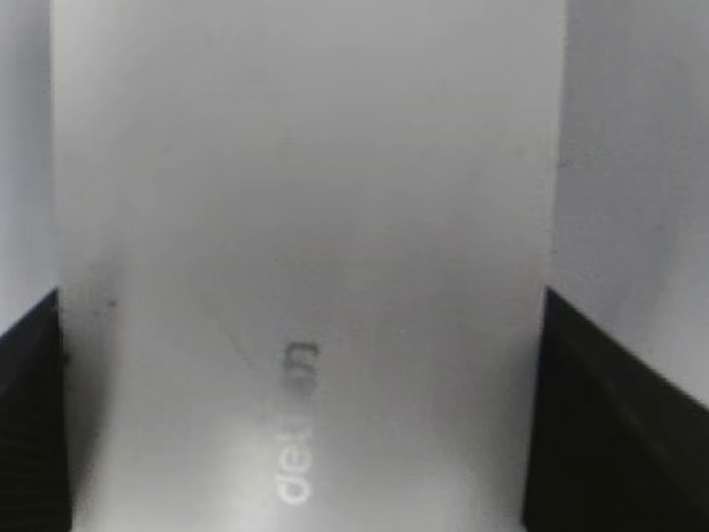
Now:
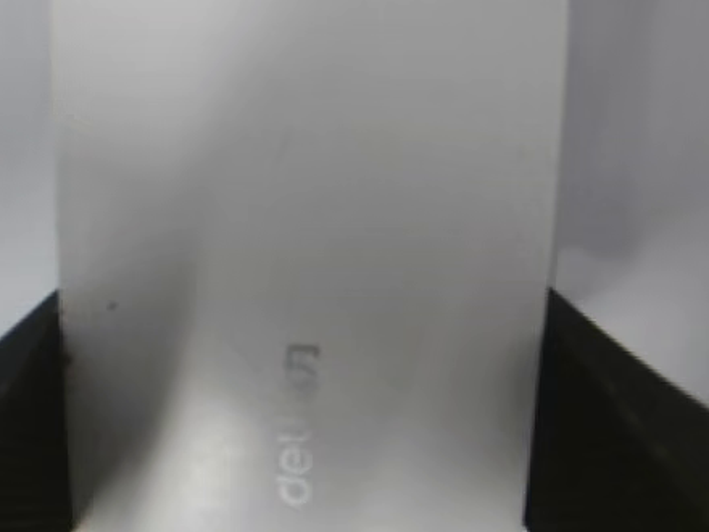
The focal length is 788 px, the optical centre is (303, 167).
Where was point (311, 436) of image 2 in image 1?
moved
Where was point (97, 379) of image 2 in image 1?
moved
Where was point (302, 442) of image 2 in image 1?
moved
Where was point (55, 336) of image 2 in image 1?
on the gripper
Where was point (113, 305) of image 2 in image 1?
moved
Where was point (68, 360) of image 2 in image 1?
on the gripper
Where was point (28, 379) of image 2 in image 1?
on the gripper
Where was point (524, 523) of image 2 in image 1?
moved
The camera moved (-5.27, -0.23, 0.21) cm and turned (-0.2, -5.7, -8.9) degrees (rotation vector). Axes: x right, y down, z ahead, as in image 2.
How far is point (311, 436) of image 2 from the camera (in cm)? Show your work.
In image 1: it moved, so can't triangulate
Depth by eye ≈ 10.1 cm
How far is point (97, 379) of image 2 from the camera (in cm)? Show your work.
In image 1: it moved, so can't triangulate
Depth by eye ≈ 10.1 cm
